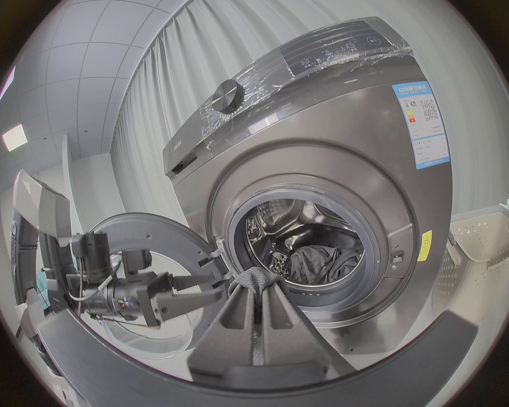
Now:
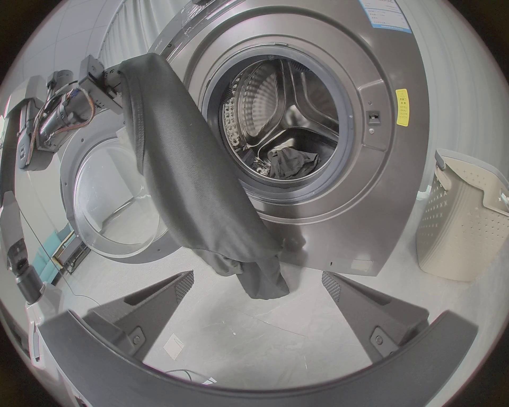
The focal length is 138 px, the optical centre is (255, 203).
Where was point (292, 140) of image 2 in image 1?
[309, 232]
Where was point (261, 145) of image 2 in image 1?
[279, 234]
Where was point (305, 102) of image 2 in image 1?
hidden
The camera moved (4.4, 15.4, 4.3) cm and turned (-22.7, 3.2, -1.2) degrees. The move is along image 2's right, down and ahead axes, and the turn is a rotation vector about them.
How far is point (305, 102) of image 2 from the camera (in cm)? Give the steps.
Match in image 1: hidden, so can't triangulate
Estimated depth ≈ 39.1 cm
